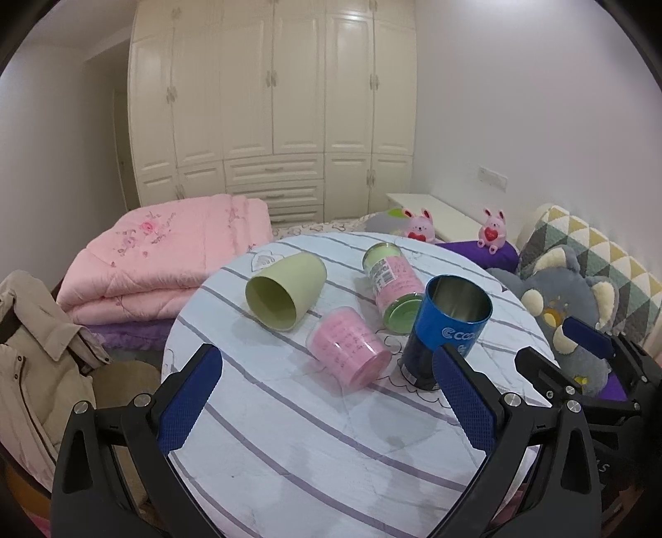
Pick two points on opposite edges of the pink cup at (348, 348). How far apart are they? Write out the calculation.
Real size ≈ 5.6 cm
Edges: (326, 368), (370, 329)
Size in pixels = sqrt((370 - 326)^2 + (368 - 329)^2) = 59 px
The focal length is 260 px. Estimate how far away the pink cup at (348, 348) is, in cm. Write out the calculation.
Depth = focal length * real size / size in pixels = 260 * 5.6 / 59 = 24.7 cm
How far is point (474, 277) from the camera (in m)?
0.407
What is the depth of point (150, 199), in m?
1.695
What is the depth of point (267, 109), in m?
1.556
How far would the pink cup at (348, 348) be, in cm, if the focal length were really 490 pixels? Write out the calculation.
Depth = focal length * real size / size in pixels = 490 * 5.6 / 59 = 46.5 cm
